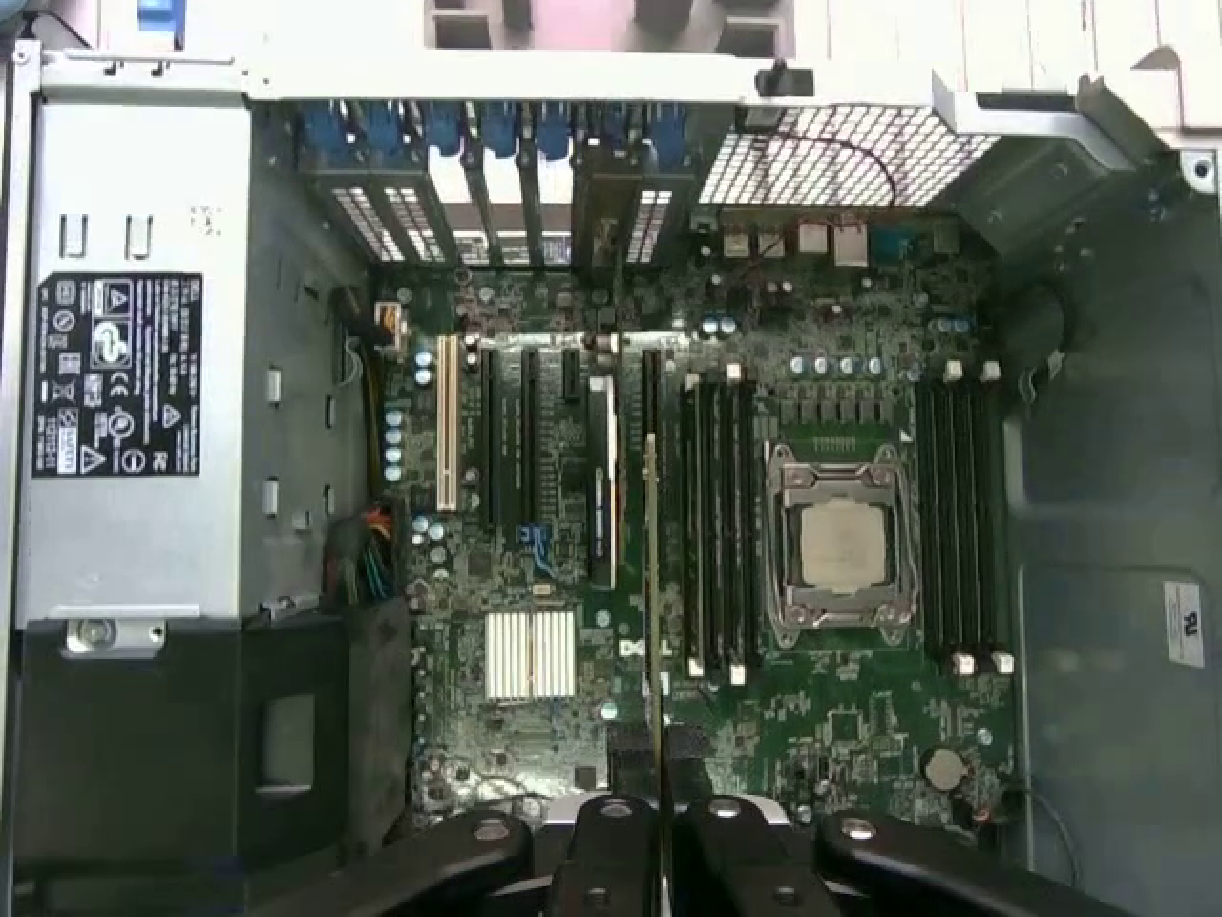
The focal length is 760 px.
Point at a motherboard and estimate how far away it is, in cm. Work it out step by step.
Location: (694, 491)
Edges: (394, 558), (1000, 520)
Size in pixels = √((1000 - 394)² + (558 - 520)²) = 607 px
Real size ≈ 31.0 cm
Distance from the camera = focal length × real size / size in pixels = 760 × 31.0 / 607 = 38.8 cm
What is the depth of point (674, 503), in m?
0.386
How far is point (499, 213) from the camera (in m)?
0.323
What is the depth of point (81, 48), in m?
0.253
